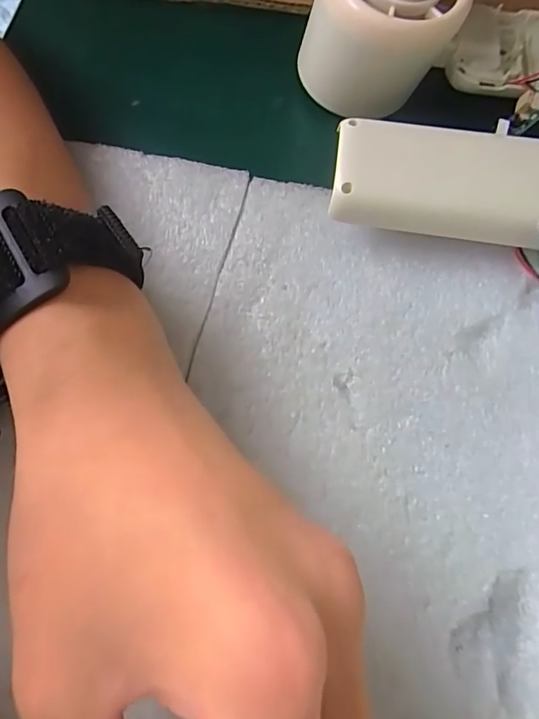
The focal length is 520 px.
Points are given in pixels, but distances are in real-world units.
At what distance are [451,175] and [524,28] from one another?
10.3 centimetres

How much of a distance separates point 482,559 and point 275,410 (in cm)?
7.9

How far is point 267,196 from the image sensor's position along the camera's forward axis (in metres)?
0.20

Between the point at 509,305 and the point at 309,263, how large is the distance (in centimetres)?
7.4

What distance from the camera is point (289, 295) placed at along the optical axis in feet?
0.64

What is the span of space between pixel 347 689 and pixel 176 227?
0.489ft

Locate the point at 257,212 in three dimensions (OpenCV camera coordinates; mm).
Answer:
(-5, -60, 201)

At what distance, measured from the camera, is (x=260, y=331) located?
0.19 meters

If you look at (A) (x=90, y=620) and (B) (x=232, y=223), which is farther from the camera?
(B) (x=232, y=223)

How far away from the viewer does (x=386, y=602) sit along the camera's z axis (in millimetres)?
184

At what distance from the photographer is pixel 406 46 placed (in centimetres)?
18.4

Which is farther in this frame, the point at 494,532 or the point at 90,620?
the point at 494,532

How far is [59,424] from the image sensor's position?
123 millimetres

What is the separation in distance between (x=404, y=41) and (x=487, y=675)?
211mm

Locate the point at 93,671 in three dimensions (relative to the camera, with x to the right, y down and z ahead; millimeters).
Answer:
(-36, 61, 113)

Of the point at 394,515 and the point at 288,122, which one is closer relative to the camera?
the point at 394,515

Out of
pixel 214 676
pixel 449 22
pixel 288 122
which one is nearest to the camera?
pixel 214 676

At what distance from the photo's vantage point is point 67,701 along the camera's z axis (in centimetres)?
11.3

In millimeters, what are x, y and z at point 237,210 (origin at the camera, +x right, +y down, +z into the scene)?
(-13, -61, 200)

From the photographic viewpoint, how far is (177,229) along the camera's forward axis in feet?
0.64

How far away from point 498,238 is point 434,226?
0.93 inches

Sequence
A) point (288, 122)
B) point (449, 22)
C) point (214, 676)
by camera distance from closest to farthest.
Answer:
point (214, 676)
point (449, 22)
point (288, 122)

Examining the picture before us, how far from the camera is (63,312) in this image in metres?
0.13
